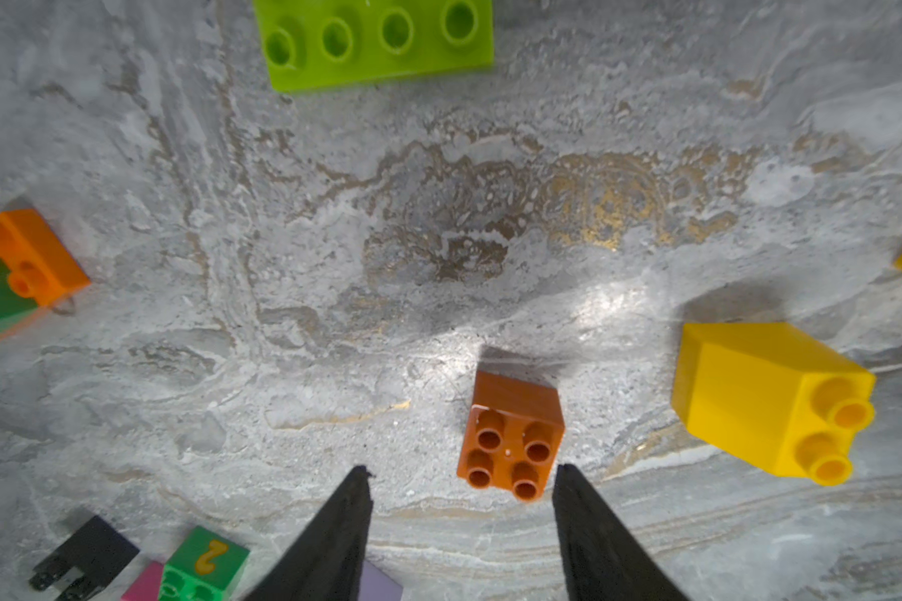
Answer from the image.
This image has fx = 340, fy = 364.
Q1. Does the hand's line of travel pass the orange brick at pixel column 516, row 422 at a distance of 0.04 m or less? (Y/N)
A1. Y

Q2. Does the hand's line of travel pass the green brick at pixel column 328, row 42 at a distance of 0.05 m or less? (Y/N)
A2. N

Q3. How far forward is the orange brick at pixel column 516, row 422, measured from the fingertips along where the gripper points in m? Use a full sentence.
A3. Along the tool axis, the orange brick at pixel column 516, row 422 sits beyond the tool tip by 0.020 m.

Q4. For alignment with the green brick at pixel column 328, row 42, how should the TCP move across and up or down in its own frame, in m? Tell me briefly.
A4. Shift 0.039 m left and 0.104 m up.

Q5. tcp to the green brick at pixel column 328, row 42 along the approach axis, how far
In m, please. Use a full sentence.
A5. The fingertips would come level with the green brick at pixel column 328, row 42 after a forward move of 0.048 m.

